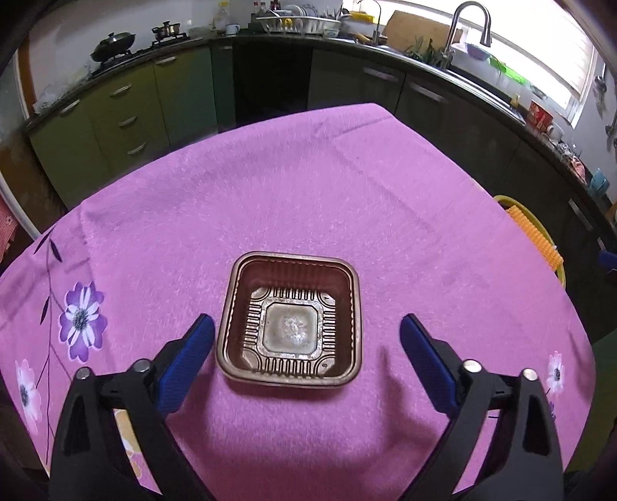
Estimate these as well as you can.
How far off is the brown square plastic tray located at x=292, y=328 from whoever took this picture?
5.3 inches
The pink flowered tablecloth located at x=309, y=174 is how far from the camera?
8.3 inches
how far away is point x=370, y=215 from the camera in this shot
7.5 inches
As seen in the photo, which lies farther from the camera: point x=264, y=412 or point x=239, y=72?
Point x=239, y=72
